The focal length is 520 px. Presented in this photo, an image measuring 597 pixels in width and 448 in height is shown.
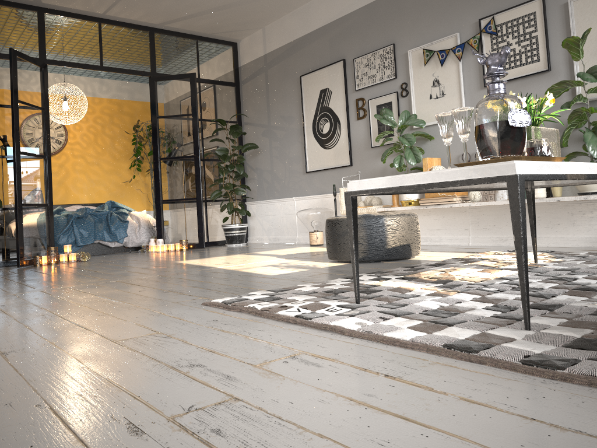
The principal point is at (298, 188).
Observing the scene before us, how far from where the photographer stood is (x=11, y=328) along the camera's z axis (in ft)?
6.86

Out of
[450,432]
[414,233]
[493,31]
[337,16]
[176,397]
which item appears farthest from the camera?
[337,16]

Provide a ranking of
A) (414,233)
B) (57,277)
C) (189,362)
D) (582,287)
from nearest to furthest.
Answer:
(189,362), (582,287), (414,233), (57,277)

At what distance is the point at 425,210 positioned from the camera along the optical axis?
5.08m

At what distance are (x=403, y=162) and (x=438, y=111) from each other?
0.61m

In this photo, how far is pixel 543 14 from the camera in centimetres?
412

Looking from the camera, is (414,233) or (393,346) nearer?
(393,346)

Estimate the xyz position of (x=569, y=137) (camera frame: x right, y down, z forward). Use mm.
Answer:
(2104, -393, 3998)

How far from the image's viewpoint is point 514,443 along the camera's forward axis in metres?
0.84

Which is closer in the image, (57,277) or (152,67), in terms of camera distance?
(57,277)

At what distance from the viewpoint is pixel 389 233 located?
3.69 metres

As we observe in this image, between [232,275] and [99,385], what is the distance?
2.23 meters

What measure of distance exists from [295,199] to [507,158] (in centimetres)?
514

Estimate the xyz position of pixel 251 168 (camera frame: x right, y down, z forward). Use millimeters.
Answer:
(-684, -289, 7514)

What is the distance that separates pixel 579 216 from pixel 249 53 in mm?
5041

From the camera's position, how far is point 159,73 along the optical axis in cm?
694

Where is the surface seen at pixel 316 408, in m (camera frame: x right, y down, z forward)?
(0.04, 0.44, 1.04)

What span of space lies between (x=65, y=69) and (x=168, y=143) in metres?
2.98

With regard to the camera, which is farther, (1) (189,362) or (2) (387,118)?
(2) (387,118)

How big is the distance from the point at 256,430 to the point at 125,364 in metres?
0.65

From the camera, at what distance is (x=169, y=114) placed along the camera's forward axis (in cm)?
682

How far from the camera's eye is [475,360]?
126cm

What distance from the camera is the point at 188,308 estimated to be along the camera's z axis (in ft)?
7.47
